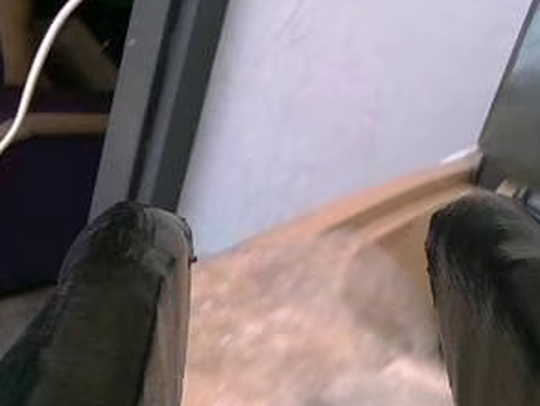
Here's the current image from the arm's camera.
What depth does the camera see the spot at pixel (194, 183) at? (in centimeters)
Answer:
88.8 centimeters.
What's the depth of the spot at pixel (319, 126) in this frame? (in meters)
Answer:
0.797 meters.
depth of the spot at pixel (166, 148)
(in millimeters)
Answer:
847 millimeters.
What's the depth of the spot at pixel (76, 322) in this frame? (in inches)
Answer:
2.6 inches.
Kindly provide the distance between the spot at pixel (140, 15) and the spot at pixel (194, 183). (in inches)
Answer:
8.2 inches.
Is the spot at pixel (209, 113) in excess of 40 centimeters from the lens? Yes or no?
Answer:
Yes.
